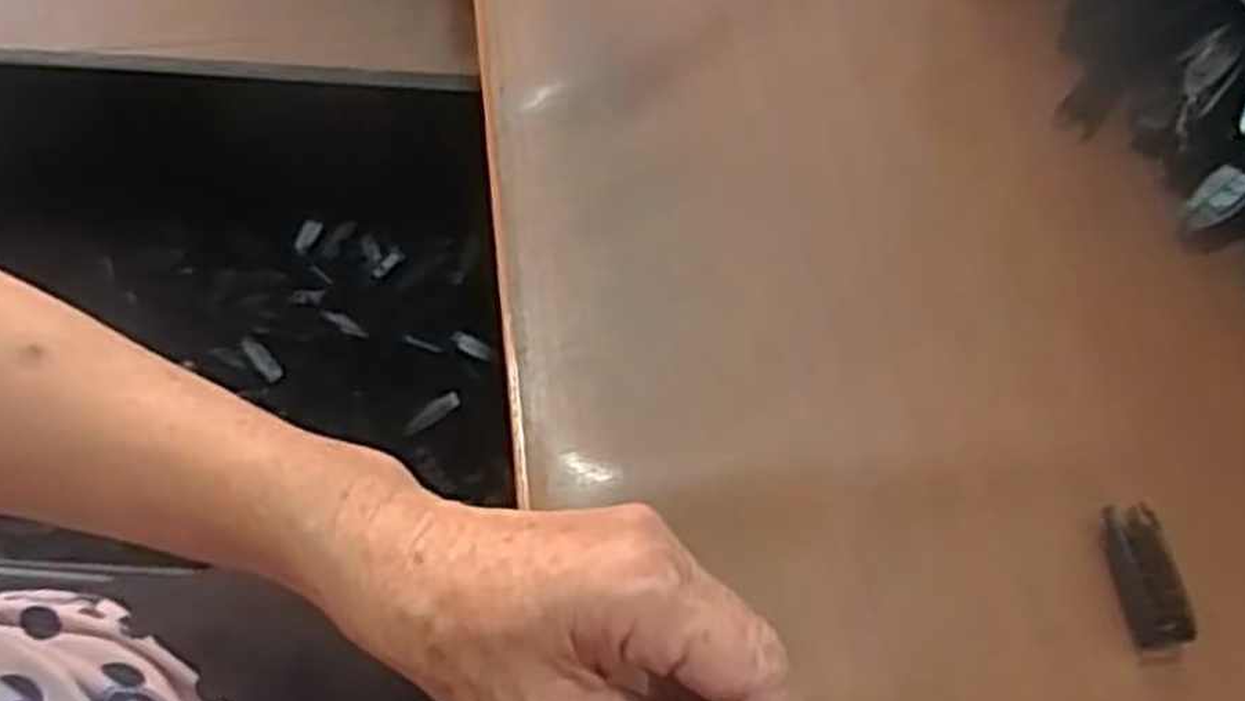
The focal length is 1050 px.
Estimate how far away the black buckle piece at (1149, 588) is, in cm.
38.6
